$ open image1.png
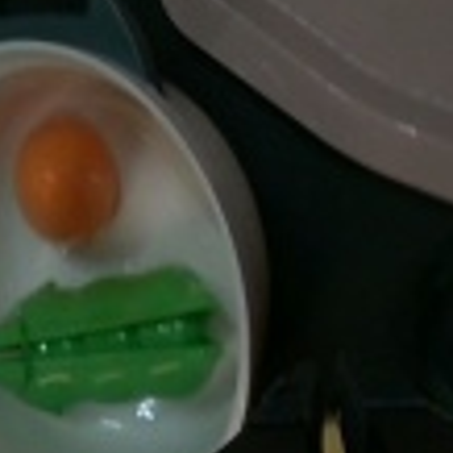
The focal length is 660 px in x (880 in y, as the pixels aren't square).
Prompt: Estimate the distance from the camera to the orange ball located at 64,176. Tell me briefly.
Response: The depth is 22.1 centimeters.

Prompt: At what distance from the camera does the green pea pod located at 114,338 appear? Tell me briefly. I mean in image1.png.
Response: Approximately 21.7 centimeters.

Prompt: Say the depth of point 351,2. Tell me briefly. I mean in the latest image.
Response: Point 351,2 sits about 20.7 centimeters away.

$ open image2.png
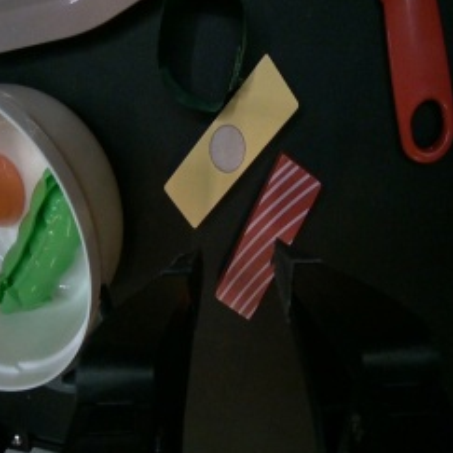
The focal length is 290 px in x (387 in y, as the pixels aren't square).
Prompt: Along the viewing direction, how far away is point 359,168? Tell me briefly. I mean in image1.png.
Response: Approximately 21.1 centimeters.

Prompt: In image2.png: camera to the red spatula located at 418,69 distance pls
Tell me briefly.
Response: It's 13.6 centimeters away.

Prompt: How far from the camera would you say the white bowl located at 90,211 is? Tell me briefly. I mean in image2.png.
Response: It's 14.0 centimeters away.

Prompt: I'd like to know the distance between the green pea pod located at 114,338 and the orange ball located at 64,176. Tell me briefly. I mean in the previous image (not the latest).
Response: ~4.3 centimeters

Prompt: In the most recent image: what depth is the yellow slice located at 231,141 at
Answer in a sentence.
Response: The camera is 15.7 centimeters from the yellow slice located at 231,141.

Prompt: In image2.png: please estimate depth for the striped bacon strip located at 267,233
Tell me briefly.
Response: Estimated at 16.9 centimeters.

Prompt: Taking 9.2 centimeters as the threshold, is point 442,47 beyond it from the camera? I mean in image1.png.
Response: Yes.

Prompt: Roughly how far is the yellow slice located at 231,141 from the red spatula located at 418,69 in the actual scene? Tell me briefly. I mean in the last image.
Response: approx 9.2 centimeters

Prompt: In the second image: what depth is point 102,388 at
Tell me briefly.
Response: Its depth is about 7.0 centimeters.

